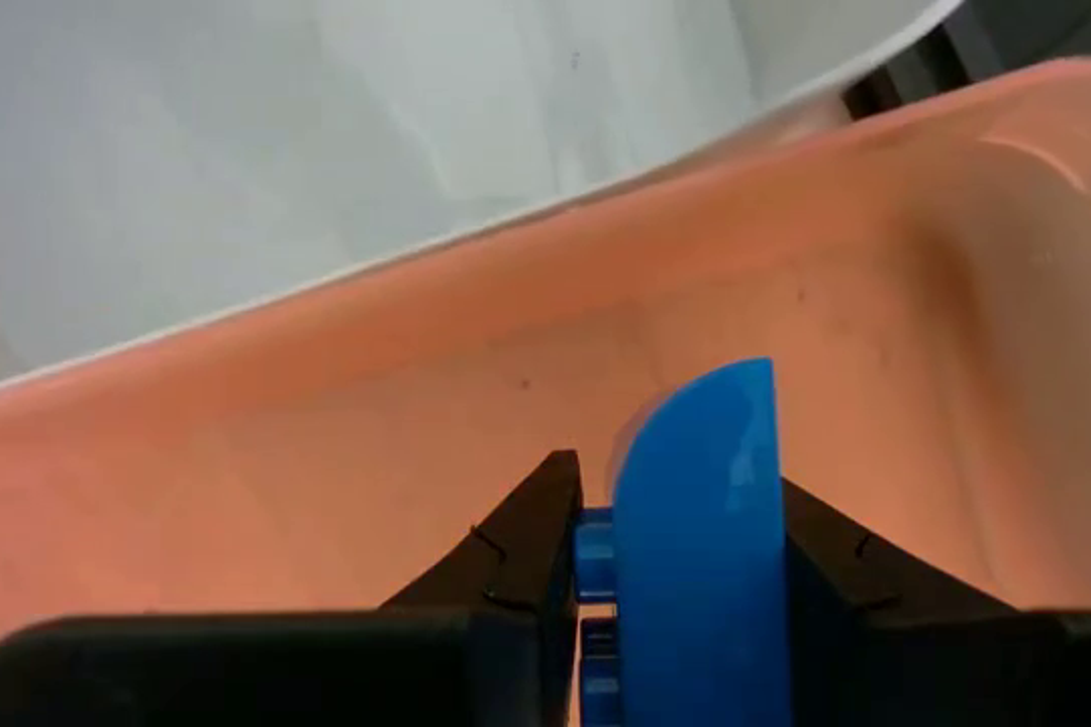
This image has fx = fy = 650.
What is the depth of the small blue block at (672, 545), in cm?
7.4
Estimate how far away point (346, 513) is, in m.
0.150
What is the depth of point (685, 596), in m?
0.072
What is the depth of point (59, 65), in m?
0.148
